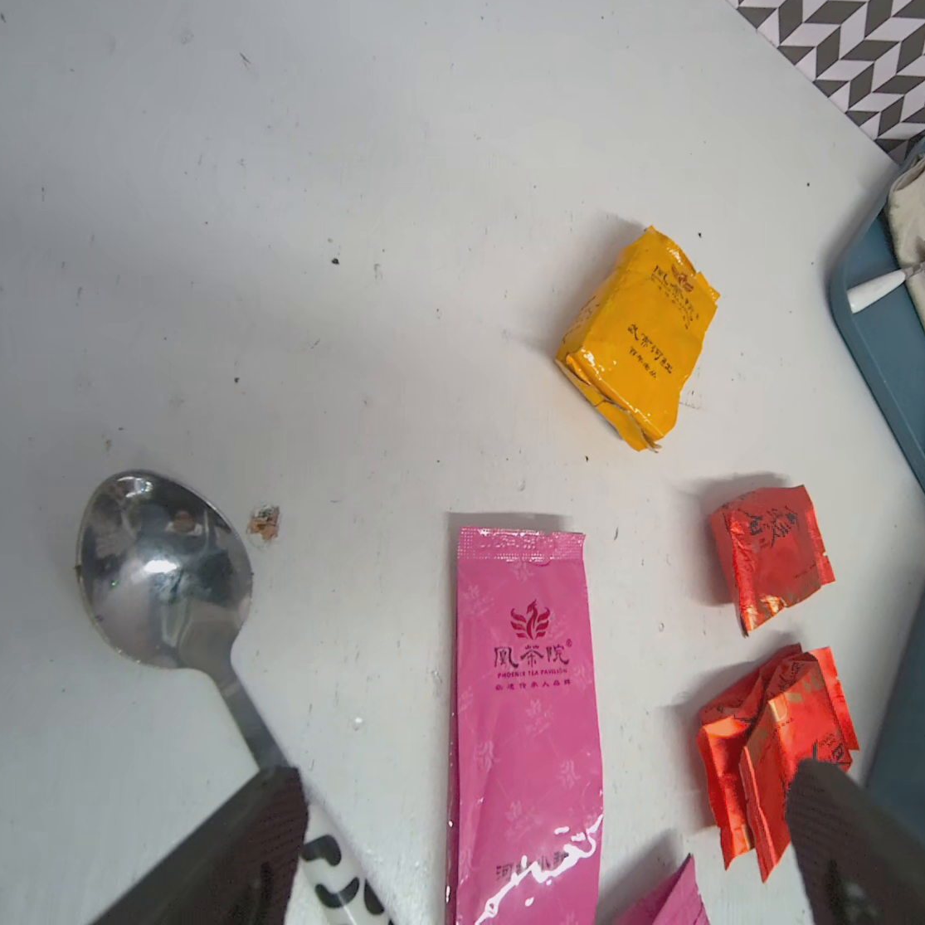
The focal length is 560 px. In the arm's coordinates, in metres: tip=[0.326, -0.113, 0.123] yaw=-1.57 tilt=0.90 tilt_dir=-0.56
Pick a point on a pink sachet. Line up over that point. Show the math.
Pink sachet: at (525, 719)
Going straight down, the gripper lands at: (313, 683)
Error right in the image ≈ 0.076 m
Error up in the image ≈ -0.016 m
Image right, in the arm's axes = (cos(yaw), sin(yaw)) = (cos(-1.57), sin(-1.57)) = (0.001, -1.000)
Image up, in the arm's axes = (-sin(yaw), cos(yaw)) = (1.000, 0.001)
Move = error right × image right + error up × image up = 0.076 × (0.001, -1.000) + (-0.016) × (1.000, 0.001) = (-0.016, -0.076) m
Target = tip + move = (0.326, -0.113) + (-0.016, -0.076) = (0.310, -0.189) m
Length of the move = √((-0.016)² + (-0.076)²) = 0.078 m
Lined up already (within 0.02 m)? 0.078 ≥ 0.02, so no
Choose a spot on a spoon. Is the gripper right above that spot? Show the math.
Spoon: at (166, 567)
Going straight down, the gripper lands at: (313, 683)
Error right in the image ≈ -0.047 m
Error up in the image ≈ 0.033 m
Image right, in the arm's axes = (cos(yaw), sin(yaw)) = (cos(-1.57), sin(-1.57)) = (0.001, -1.000)
Image up, in the arm's axes = (-sin(yaw), cos(yaw)) = (1.000, 0.001)
Move = error right × image right + error up × image up = -0.047 × (0.001, -1.000) + 0.033 × (1.000, 0.001) = (0.033, 0.047) m
Target = tip + move = (0.326, -0.113) + (0.033, 0.047) = (0.359, -0.066) m
Length of the move = √(0.033² + 0.047²) = 0.057 m
Lined up (within 0.02 m)? 0.057 ≥ 0.02, so no
